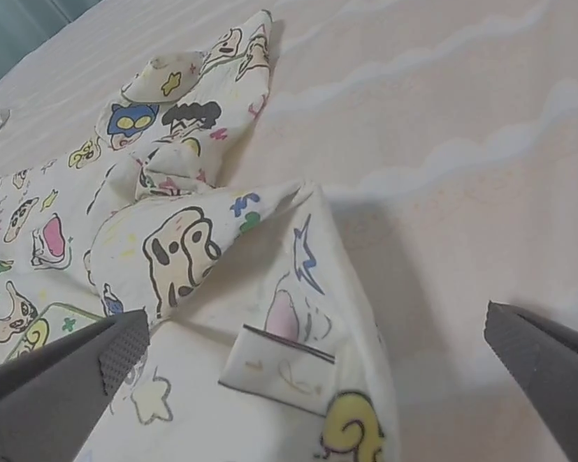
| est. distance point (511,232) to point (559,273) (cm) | 2.2 |
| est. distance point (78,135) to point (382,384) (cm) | 38.4 |
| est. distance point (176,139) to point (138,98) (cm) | 9.5 |
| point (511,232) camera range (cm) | 11.4 |
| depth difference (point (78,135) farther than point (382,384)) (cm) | 24.9 |
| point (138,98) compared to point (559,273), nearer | point (559,273) |
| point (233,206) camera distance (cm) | 13.8 |
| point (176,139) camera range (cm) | 20.0 |
